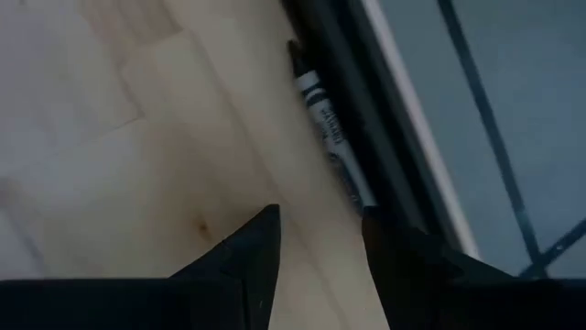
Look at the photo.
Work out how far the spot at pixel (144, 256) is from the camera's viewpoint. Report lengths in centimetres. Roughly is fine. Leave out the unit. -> 10
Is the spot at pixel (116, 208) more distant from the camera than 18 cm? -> No
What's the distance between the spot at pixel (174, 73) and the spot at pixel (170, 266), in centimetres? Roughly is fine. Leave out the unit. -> 7
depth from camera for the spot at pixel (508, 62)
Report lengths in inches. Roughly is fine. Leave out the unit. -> 6
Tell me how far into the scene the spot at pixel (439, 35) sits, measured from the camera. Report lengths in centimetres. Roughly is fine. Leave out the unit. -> 14
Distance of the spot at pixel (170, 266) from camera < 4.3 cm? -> No
